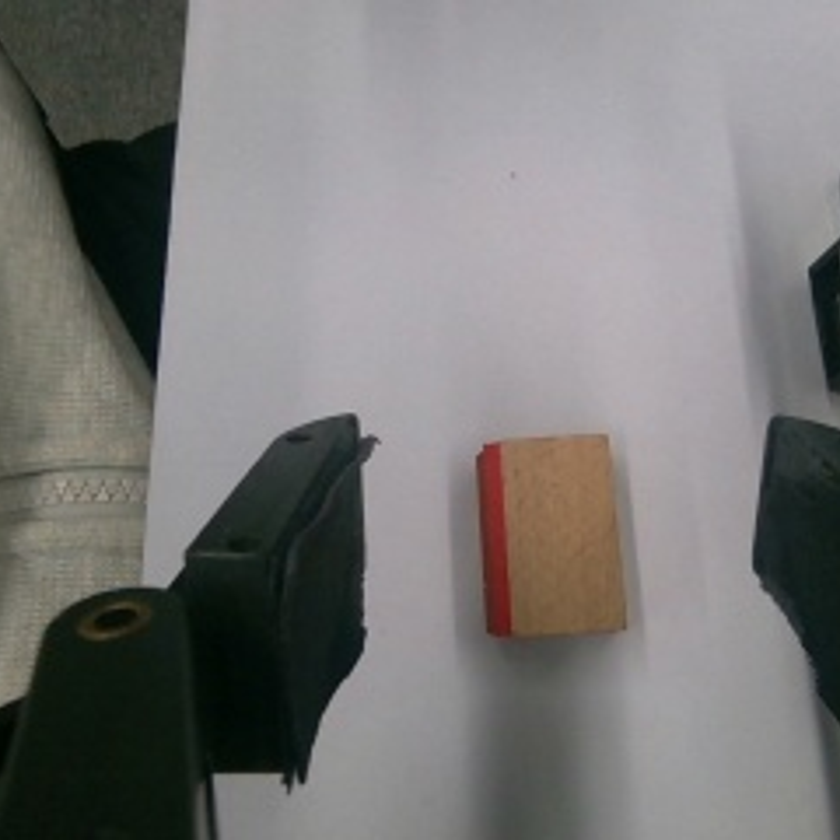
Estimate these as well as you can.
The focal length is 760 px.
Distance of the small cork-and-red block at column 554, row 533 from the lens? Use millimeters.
Depth: 136 mm.
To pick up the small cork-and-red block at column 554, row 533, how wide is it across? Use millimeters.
I'd put it at 25 mm.
